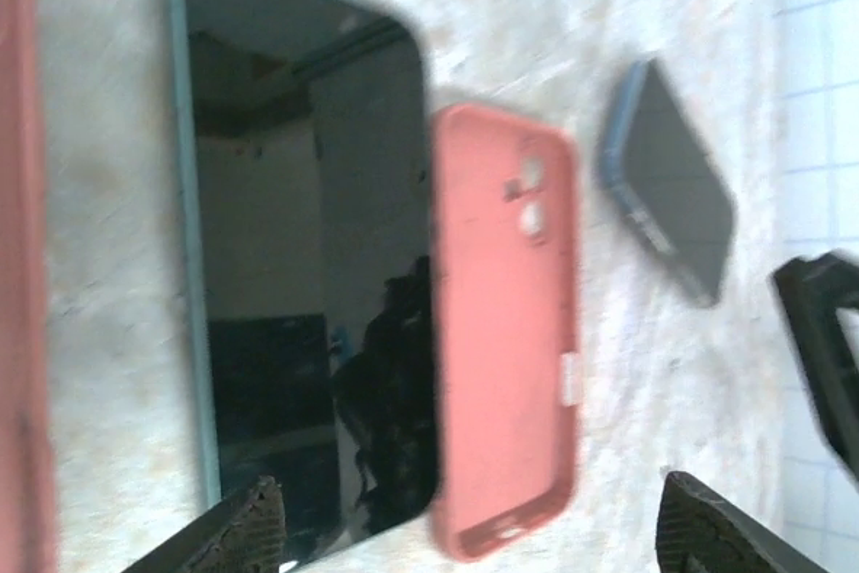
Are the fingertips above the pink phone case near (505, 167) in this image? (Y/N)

N

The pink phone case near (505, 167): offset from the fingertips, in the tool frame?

right by 1.3 cm / up by 2.4 cm / forward by 13.7 cm

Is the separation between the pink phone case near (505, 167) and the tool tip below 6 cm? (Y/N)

N

